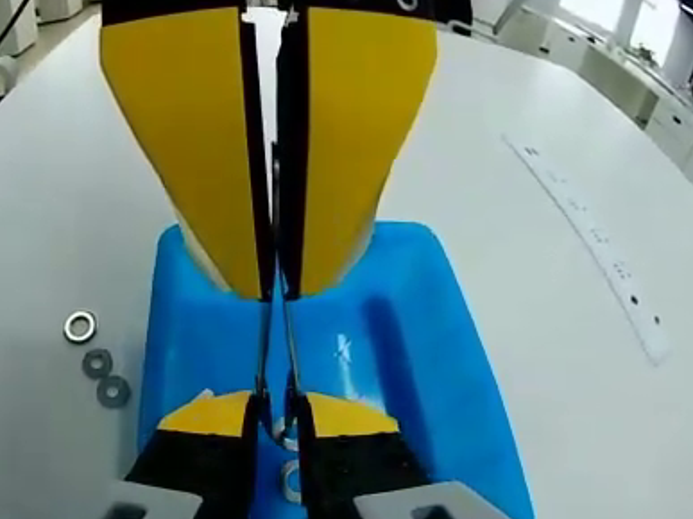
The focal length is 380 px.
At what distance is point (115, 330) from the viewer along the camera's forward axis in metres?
0.16

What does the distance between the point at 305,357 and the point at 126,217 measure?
0.465 feet

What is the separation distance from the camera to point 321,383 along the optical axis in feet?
0.55

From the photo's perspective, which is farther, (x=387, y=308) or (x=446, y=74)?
(x=446, y=74)

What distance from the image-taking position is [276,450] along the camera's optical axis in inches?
5.64

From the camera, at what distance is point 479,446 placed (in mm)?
125

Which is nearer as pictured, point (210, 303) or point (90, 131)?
point (210, 303)

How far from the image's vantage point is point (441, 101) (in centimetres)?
41.5

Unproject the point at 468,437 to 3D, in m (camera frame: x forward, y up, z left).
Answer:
(0.131, -0.069, -0.049)

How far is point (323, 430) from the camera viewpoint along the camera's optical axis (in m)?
0.09

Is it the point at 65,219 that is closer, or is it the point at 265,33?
the point at 65,219

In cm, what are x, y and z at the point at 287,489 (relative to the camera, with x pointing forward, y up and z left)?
(13.2, -9.4, 2.0)

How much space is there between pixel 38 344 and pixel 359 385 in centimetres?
16.1

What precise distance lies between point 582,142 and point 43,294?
0.62 meters

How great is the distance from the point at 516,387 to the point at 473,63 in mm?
576

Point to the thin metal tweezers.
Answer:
[280, 326]

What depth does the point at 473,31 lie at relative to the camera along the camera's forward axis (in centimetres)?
183.3

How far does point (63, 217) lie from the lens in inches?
7.62
